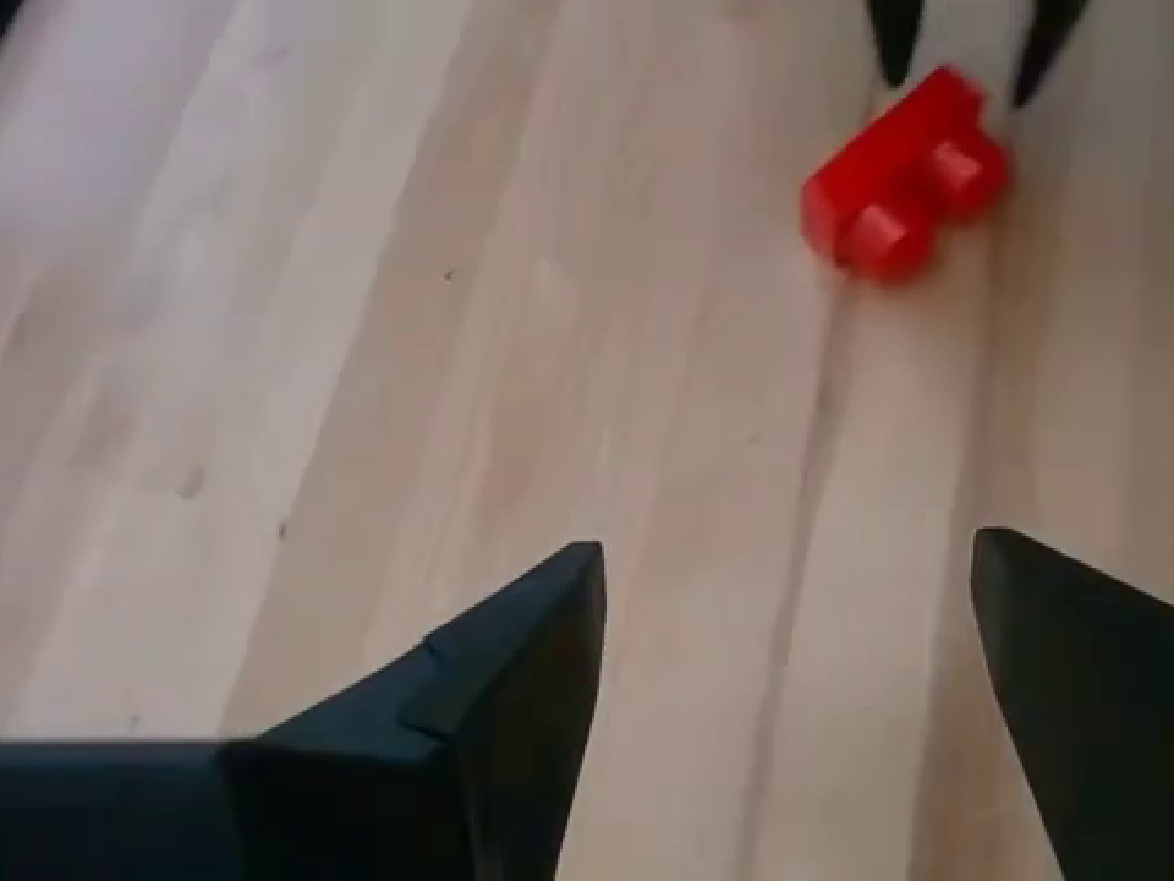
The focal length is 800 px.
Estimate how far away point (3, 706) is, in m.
0.30
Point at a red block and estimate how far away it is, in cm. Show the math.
Location: (920, 172)
Endpoints: (827, 255), (976, 125)
Apparent size = sqrt((976 - 827)**2 + (255 - 125)**2) = 198 px
Real size ~ 6.3 cm
Depth = focal length * real size / apparent size = 800 * 6.3 / 198 = 25.5 cm
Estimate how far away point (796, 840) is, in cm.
22.7
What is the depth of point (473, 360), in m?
0.30
